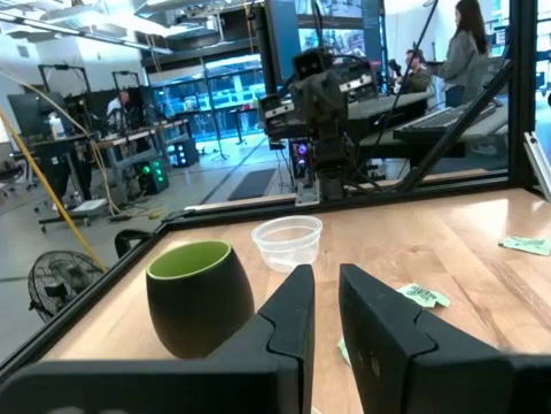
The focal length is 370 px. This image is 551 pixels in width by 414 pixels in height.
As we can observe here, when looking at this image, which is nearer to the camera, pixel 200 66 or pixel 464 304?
pixel 464 304

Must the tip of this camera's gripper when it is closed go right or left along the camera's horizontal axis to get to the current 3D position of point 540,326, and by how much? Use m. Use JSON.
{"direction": "right", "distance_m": 0.234}

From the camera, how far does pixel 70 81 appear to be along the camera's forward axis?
517.8 cm

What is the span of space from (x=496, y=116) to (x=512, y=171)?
245 millimetres

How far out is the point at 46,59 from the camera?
16.917ft

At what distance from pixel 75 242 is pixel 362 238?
12.689 feet

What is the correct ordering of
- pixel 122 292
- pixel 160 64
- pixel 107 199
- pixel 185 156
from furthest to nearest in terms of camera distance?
pixel 185 156 → pixel 160 64 → pixel 107 199 → pixel 122 292

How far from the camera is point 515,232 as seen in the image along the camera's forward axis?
1.716ft

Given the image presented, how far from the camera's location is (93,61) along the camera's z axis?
214.63 inches

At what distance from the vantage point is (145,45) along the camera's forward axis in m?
5.566

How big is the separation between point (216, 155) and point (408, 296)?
246.53 inches

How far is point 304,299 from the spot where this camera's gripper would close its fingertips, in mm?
30

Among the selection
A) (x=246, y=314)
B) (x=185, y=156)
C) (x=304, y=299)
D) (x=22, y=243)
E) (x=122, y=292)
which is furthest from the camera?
(x=185, y=156)

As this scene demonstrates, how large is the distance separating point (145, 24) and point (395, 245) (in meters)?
5.925

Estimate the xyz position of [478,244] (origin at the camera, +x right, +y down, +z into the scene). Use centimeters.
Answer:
(28.5, 5.2, 50.9)

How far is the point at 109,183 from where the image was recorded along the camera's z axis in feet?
16.536

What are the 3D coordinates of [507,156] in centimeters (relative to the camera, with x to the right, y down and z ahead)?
(45.0, -9.7, 70.0)

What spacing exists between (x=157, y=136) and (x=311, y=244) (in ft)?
18.861

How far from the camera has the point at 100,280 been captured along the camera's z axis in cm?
57.7

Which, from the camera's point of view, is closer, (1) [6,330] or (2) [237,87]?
(1) [6,330]

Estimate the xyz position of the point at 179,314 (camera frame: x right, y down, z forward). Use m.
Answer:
(-0.086, 0.096, 0.335)

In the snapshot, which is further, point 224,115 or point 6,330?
point 224,115

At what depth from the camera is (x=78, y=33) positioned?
16.783ft

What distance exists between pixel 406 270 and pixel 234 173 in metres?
5.292

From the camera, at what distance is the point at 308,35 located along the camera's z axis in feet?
4.157

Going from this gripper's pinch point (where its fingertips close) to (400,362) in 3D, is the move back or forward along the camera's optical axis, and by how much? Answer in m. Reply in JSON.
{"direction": "back", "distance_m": 0.047}

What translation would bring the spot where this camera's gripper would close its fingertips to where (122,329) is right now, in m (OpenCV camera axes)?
(-0.203, 0.131, 0.354)
